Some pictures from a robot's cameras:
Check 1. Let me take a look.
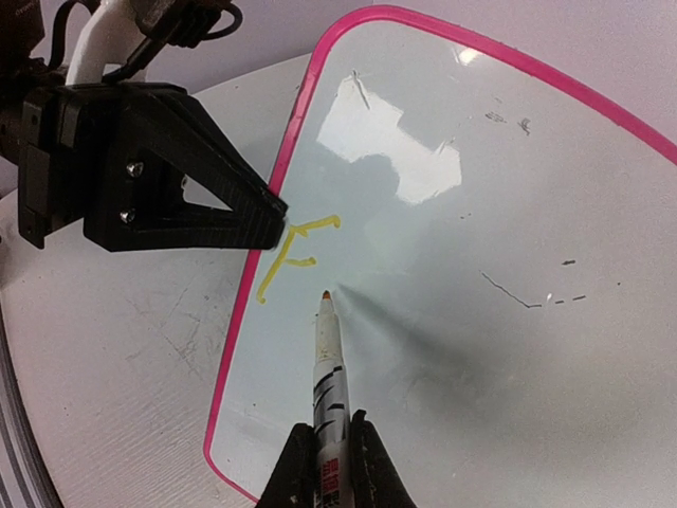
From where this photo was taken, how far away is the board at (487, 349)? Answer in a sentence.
Relative to the camera, the board at (487, 349) sits at a depth of 12.3cm.

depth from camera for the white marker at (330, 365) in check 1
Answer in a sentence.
The white marker at (330, 365) in check 1 lies at roughly 10.2cm from the camera.

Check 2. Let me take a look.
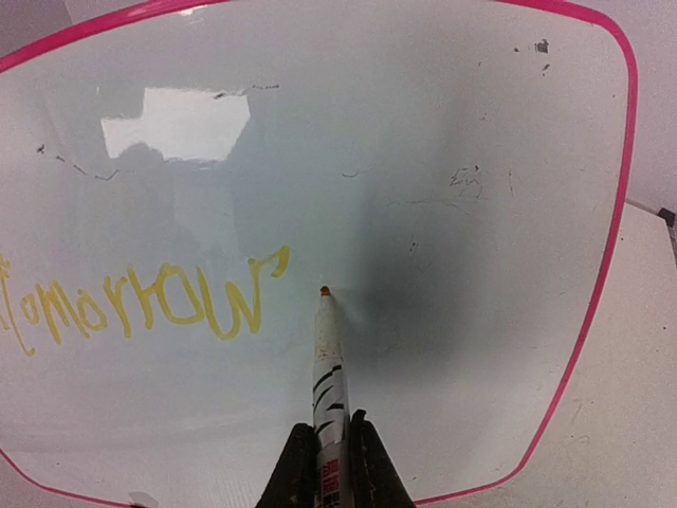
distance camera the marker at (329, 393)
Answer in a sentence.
Looking through the camera, the marker at (329, 393) is about 9.6cm away.

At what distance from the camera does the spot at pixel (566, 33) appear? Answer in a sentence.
Along the camera's viewing axis, the spot at pixel (566, 33) is 9.8cm out.

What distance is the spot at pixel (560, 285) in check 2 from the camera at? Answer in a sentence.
The estimated depth of the spot at pixel (560, 285) in check 2 from the camera is 14.8cm.

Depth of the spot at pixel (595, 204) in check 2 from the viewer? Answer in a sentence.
The camera sees the spot at pixel (595, 204) in check 2 at a depth of 13.1cm.

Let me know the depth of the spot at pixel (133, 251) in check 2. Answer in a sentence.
The distance from the camera to the spot at pixel (133, 251) in check 2 is 12.7cm.

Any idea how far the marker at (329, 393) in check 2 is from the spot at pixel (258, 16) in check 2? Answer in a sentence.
A straight line from the marker at (329, 393) in check 2 to the spot at pixel (258, 16) in check 2 would be 11.4cm long.

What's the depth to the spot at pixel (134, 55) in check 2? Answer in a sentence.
The camera's distance to the spot at pixel (134, 55) in check 2 comes out to 9.5cm.

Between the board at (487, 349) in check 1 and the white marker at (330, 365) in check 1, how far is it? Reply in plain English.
Straight-line distance, the white marker at (330, 365) in check 1 to the board at (487, 349) in check 1: 6.1cm.

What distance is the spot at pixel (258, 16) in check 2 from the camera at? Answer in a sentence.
In camera coordinates, the spot at pixel (258, 16) in check 2 has a depth of 9.4cm.

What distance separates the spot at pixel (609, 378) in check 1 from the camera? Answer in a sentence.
The estimated depth of the spot at pixel (609, 378) in check 1 from the camera is 10.6cm.

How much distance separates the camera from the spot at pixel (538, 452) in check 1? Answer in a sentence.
The camera is separated from the spot at pixel (538, 452) in check 1 by 12.7cm.

